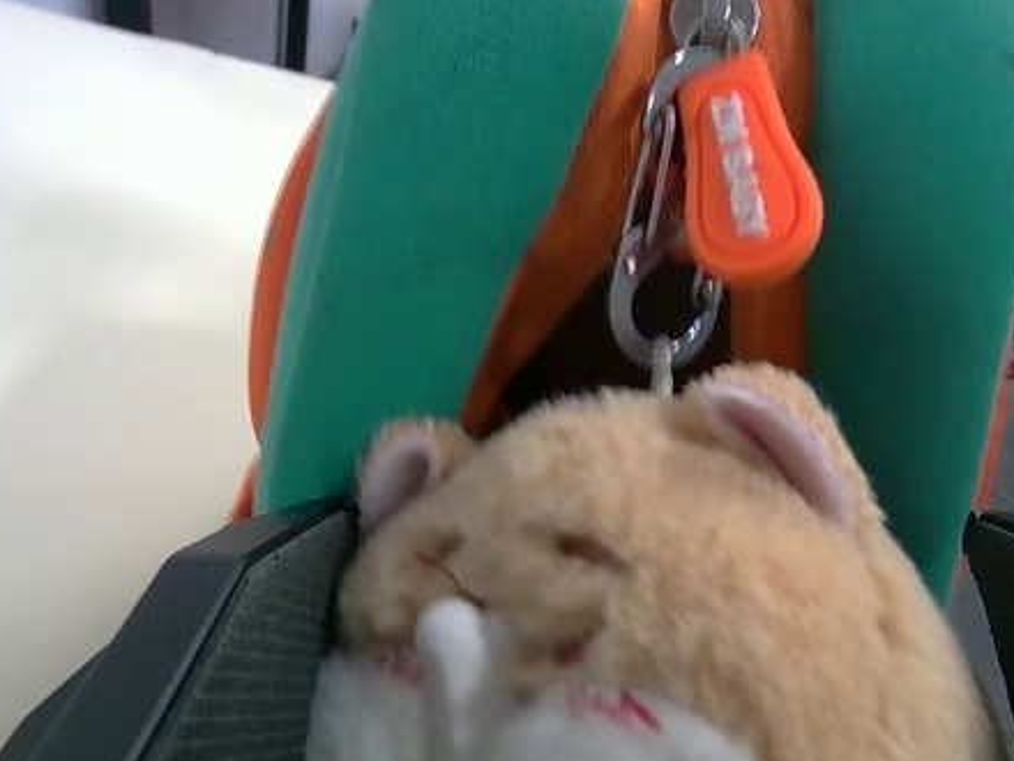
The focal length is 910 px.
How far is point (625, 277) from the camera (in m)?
0.102
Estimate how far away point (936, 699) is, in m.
0.074
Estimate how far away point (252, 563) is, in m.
0.074
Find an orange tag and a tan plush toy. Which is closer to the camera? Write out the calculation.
Orange tag: pixel (752, 190), depth: about 9.3 cm
Tan plush toy: pixel (660, 759), depth: about 6.6 cm
Depths: 6.6 < 9.3
Closer: tan plush toy
